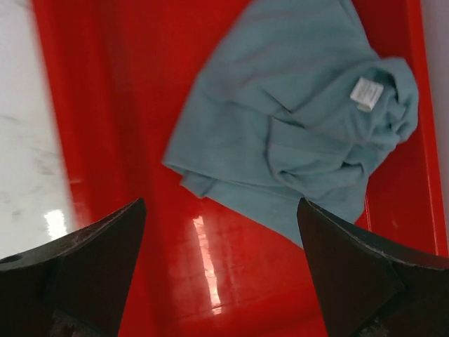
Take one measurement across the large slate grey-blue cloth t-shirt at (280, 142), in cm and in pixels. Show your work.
Actual size ≈ 21.2 cm
Endpoints: (237, 211), (359, 19)
Apparent size = sqrt((359 - 237)^2 + (211 - 19)^2) = 227 px
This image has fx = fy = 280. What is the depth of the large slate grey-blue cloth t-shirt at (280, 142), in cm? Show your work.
Depth = focal length * actual size / apparent size = 280 * 21.2 / 227 = 26.1 cm
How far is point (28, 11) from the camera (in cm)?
24.2
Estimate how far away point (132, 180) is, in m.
0.26
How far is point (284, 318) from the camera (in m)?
0.30
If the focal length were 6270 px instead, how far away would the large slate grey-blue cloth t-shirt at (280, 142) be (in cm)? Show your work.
Depth = focal length * actual size / apparent size = 6270 * 21.2 / 227 = 585.6 cm
